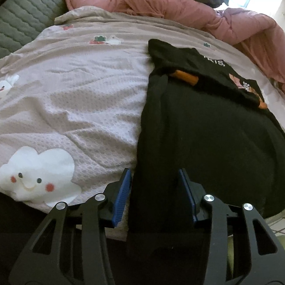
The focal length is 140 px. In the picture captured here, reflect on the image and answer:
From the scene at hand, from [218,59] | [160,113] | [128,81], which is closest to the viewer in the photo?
[160,113]

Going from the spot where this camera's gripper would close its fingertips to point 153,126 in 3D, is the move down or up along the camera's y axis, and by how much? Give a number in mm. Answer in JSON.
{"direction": "up", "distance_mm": 49}

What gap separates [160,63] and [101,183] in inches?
9.11

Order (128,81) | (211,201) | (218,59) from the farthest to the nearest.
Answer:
(218,59)
(128,81)
(211,201)

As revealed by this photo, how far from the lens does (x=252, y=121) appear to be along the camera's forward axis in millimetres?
205

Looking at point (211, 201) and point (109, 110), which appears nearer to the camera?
point (211, 201)

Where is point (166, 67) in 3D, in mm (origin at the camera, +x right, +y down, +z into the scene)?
(42, -134, 213)

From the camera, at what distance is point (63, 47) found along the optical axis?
0.766 feet

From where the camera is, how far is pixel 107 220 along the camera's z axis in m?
0.06

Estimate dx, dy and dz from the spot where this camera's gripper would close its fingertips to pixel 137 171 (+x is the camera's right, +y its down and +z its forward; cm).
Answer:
(-1.5, -0.6, -1.1)

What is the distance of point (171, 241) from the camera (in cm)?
9.8

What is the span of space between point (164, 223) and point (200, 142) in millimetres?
100

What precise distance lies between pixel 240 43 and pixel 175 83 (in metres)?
0.72

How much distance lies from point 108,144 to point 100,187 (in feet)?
0.13

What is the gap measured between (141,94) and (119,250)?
0.634ft

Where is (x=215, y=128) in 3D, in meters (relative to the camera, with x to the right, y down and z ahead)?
(0.102, -0.020, 0.169)

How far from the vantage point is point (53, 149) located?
0.10m

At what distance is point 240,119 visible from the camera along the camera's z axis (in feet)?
0.64

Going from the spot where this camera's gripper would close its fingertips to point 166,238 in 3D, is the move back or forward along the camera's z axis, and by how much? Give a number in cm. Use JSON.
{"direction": "back", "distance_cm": 3.1}

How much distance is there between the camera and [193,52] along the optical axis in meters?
0.32

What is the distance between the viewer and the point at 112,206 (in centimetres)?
7.4

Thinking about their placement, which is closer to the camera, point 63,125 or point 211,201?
point 211,201

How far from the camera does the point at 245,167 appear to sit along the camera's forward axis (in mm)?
148

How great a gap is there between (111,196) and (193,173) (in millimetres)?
88

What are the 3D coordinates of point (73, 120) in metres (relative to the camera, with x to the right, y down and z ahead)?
(-0.071, -0.022, 0.126)

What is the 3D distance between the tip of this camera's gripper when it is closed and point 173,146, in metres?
0.04

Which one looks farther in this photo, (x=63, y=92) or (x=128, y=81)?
(x=128, y=81)
